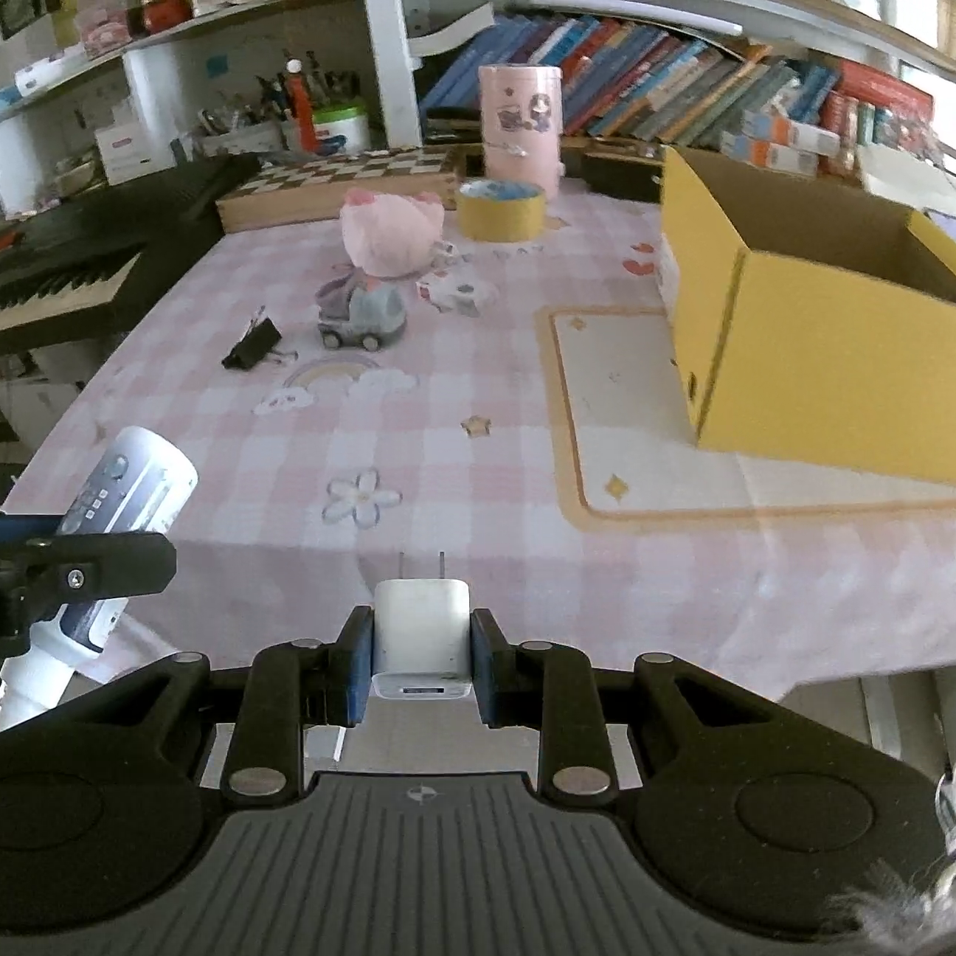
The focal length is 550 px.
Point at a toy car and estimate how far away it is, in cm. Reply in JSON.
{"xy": [362, 311], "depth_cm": 34.8}
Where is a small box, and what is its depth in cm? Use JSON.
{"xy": [125, 147], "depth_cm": 71.1}
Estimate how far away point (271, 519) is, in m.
0.274
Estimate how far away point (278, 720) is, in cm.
7.0
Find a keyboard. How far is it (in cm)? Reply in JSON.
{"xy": [88, 268], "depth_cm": 58.1}
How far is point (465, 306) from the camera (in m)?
0.381
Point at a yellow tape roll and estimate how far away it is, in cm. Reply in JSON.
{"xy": [497, 211], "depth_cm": 45.4}
